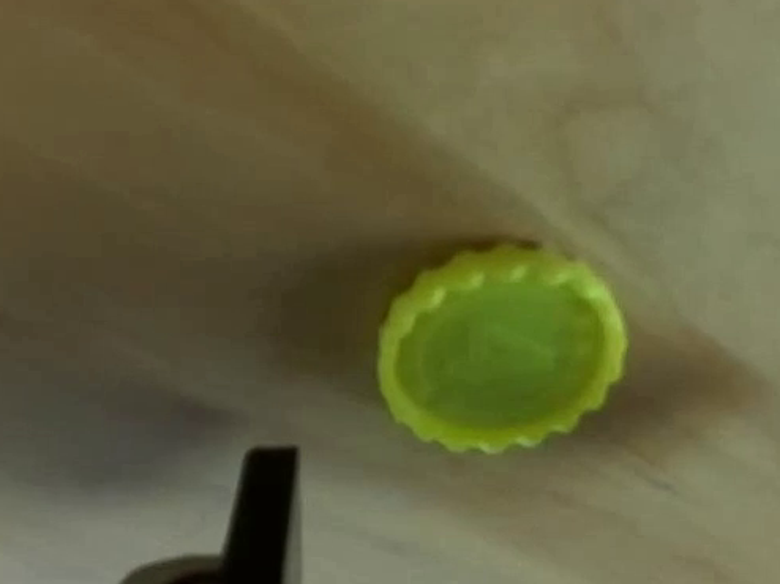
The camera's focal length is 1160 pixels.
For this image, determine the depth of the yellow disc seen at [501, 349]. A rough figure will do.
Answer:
about 0.15m
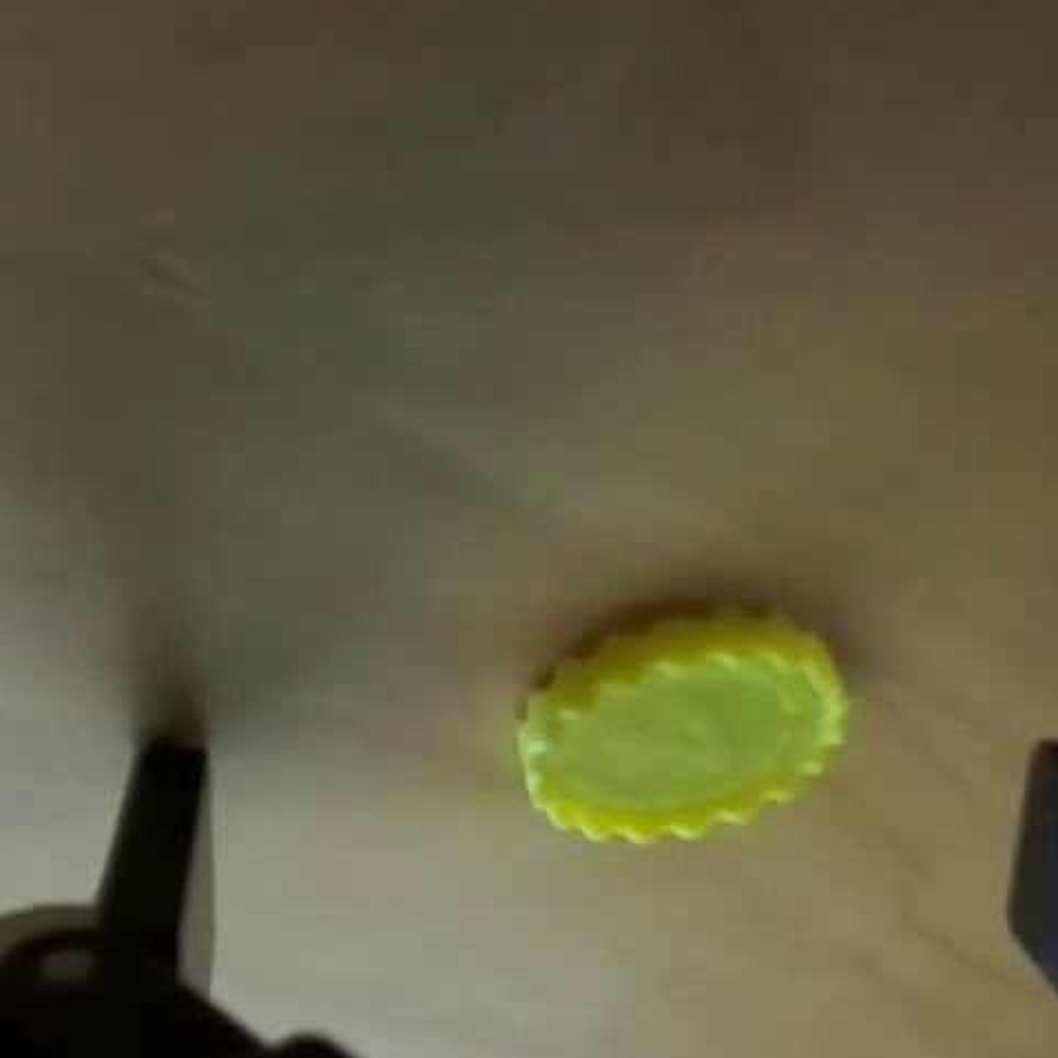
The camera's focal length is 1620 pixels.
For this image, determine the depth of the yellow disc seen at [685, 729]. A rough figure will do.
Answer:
about 0.15m
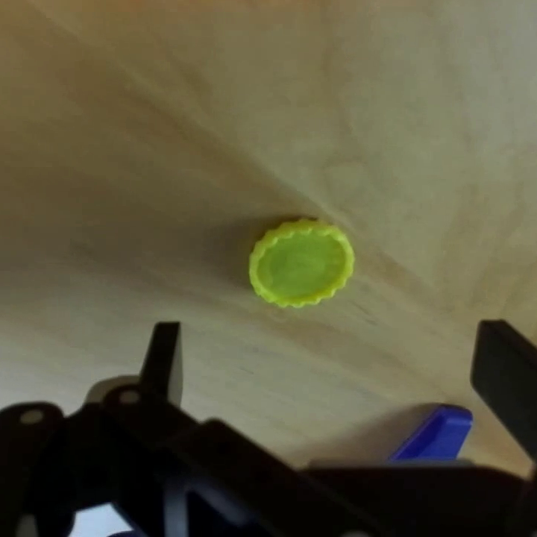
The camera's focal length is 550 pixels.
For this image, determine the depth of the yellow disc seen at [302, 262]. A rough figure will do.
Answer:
about 0.17m
